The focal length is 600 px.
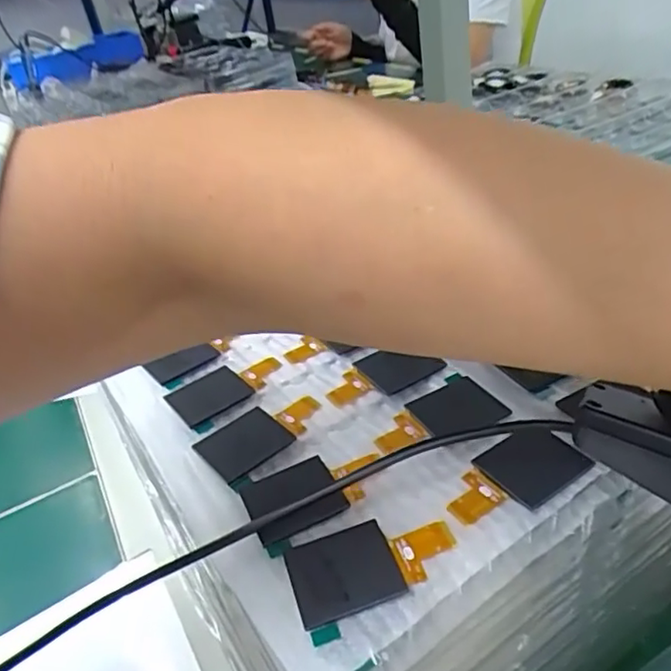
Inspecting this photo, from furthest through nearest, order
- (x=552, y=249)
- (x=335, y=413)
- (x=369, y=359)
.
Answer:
1. (x=369, y=359)
2. (x=335, y=413)
3. (x=552, y=249)

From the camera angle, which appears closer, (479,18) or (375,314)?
(375,314)

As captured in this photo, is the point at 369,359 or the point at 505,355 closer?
the point at 505,355

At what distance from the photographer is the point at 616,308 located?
130 millimetres

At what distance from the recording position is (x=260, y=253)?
0.468 feet

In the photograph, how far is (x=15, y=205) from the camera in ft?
0.443

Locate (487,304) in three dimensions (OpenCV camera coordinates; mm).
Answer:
(34, -7, 135)

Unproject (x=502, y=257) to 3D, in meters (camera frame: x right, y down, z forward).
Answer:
(0.036, -0.017, 0.128)

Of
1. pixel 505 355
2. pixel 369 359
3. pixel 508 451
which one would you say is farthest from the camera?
pixel 369 359

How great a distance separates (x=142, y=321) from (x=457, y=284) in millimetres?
79

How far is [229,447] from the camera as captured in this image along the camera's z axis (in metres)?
0.235

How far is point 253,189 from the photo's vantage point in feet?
0.461

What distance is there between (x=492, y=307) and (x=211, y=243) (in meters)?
0.067

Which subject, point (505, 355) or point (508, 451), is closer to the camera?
point (505, 355)

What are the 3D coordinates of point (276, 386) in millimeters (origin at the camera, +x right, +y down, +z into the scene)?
(-26, 23, 266)

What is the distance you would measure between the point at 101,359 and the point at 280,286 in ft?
0.162

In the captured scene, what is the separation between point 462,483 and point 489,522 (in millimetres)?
19

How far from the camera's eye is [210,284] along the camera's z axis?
14.9 cm

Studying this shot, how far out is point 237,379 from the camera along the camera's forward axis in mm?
269

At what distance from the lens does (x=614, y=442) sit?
171 millimetres

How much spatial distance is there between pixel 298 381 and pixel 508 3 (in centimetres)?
118.3

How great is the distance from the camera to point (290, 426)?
242 millimetres
